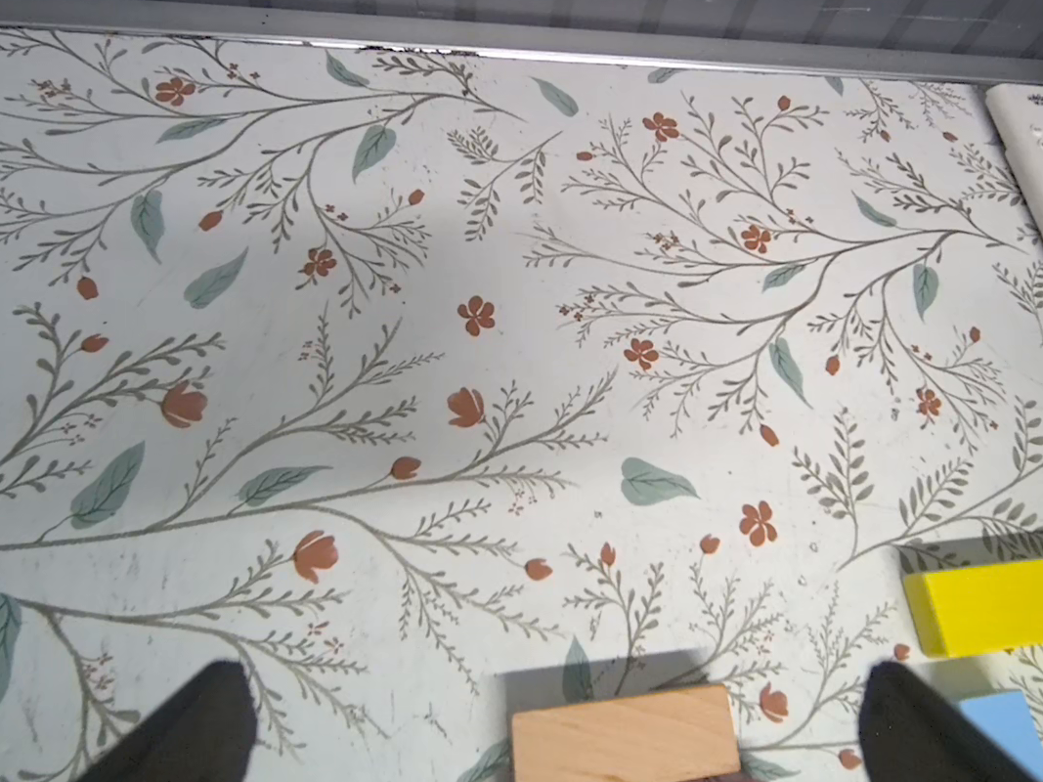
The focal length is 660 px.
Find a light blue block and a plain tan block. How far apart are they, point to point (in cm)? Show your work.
Light blue block: at (1006, 706), depth ≈ 24.2 cm
Plain tan block: at (661, 739), depth ≈ 21.8 cm
Offset in the image plane ≈ 13.1 cm
Depth offset = 24.2 - 21.8 = 2.4 cm
Straight-line distance = √(offset in the image plane² + depth offset²) = √(13.1² + 2.4²) = 13.3 cm
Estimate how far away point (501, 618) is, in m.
0.24
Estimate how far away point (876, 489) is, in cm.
28.6
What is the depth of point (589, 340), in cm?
29.2
